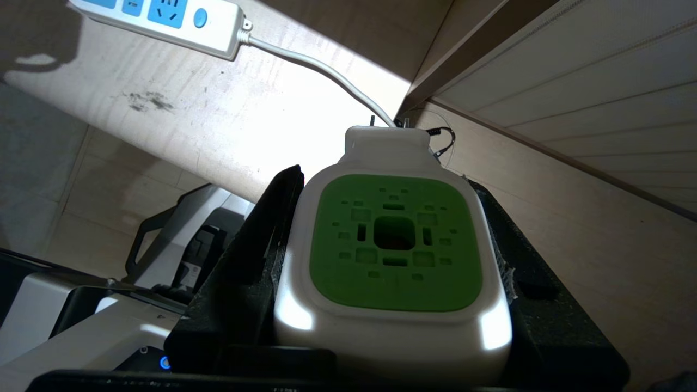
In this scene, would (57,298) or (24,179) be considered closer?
(57,298)

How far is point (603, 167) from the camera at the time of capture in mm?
1073

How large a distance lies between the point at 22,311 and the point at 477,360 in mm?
533

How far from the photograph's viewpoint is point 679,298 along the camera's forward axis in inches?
47.65

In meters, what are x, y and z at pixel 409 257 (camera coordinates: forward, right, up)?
(0.076, 0.012, -0.013)

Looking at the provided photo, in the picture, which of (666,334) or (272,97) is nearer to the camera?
(272,97)

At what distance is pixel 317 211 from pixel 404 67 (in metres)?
0.362

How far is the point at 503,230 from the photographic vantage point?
90 mm

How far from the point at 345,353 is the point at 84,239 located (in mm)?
1351

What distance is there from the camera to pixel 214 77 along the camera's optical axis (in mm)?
397

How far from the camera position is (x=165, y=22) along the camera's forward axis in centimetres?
36.6

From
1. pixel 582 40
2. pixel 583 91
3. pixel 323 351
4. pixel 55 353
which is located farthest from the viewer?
pixel 583 91

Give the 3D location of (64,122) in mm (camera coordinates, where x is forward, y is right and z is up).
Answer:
(1099, -889, 234)

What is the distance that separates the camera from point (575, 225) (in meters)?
1.197

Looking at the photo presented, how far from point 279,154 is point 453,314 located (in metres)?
0.356

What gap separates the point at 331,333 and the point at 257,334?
14mm

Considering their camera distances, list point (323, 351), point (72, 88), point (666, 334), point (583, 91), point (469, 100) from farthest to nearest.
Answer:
point (666, 334) > point (469, 100) > point (583, 91) > point (72, 88) > point (323, 351)

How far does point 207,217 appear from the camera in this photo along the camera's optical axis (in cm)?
88.7

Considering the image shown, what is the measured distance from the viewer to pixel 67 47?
1.272ft

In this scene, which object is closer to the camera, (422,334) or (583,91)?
(422,334)

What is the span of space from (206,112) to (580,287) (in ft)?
4.284

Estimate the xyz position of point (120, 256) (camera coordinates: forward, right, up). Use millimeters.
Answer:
(1121, -729, -184)

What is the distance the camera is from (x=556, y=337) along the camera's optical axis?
0.218 ft
